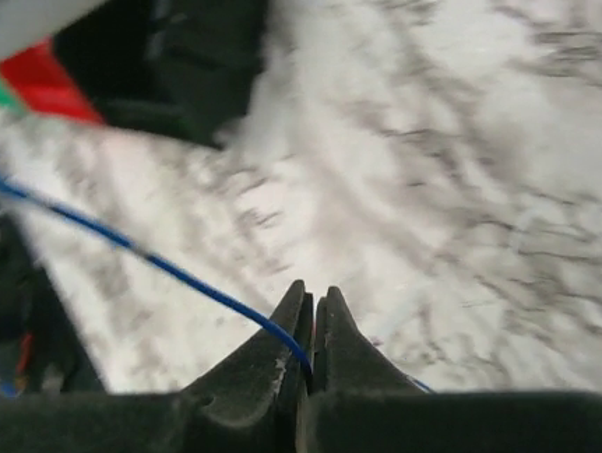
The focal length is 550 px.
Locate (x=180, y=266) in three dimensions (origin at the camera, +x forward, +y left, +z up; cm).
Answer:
(38.7, 8.3, -2.8)

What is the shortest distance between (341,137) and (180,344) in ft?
0.61

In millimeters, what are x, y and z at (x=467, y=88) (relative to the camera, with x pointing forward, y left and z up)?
(254, -79, 65)

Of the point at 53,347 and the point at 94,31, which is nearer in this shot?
the point at 94,31

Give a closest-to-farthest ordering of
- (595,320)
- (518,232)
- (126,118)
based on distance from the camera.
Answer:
(595,320) < (518,232) < (126,118)

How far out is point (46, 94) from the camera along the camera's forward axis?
0.43m

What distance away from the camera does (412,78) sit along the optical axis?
0.27 meters

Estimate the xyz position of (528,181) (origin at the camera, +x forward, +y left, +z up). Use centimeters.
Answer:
(23.3, -10.0, 2.0)

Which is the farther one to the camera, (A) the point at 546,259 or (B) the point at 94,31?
(B) the point at 94,31

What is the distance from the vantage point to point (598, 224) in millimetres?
214

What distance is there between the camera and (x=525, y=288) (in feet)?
0.76

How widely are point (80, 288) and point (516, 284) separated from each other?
0.37 metres

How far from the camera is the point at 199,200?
377 mm

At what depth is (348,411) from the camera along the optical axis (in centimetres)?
3.2

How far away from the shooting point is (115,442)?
0.106 ft

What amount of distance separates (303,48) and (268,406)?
0.927ft

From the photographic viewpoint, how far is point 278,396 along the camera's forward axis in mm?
77

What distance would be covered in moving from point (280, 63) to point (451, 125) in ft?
0.41

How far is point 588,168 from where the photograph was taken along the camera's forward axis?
0.712 feet

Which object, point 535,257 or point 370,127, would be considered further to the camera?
point 370,127

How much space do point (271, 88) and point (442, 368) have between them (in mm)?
192

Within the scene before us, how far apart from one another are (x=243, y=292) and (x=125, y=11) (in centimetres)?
20.7

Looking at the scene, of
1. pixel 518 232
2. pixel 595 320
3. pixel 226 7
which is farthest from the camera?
pixel 226 7
